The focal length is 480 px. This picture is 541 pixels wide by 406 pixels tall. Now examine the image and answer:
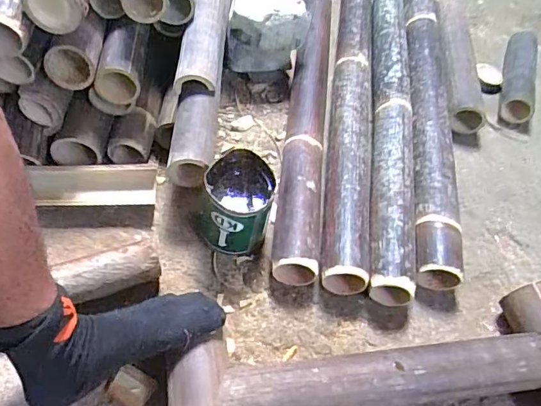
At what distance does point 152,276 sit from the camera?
2.071 feet

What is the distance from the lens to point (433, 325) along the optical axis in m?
0.67

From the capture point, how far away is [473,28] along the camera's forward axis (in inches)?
43.53

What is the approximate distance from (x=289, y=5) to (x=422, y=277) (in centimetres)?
50.6

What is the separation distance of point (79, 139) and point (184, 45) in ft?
0.72

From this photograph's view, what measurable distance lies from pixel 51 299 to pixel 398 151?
21.13 inches

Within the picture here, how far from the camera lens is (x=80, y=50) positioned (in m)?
0.63

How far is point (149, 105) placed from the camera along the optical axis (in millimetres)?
779

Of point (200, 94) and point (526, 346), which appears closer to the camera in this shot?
point (526, 346)

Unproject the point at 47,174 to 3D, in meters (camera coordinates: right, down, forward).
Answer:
(-0.330, -0.042, 0.695)

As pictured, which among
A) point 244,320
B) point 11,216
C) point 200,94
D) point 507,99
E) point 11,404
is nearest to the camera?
point 11,216

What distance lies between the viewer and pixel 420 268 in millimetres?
668

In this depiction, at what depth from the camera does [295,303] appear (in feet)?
2.20

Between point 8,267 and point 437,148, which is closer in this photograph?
point 8,267

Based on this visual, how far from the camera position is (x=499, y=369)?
576mm

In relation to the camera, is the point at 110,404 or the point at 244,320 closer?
the point at 110,404

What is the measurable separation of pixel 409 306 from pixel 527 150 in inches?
16.08

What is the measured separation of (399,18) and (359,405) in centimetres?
74.2

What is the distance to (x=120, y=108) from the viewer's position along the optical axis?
72.3 centimetres

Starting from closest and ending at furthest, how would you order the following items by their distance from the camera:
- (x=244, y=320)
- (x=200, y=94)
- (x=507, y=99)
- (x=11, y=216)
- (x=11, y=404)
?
(x=11, y=216) < (x=11, y=404) < (x=244, y=320) < (x=200, y=94) < (x=507, y=99)

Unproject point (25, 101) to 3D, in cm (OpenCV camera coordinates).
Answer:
(-35.2, -14.6, 67.3)

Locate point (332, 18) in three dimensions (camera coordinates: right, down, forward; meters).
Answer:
(0.134, -0.398, 1.061)

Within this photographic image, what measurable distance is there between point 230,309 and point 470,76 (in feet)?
1.95
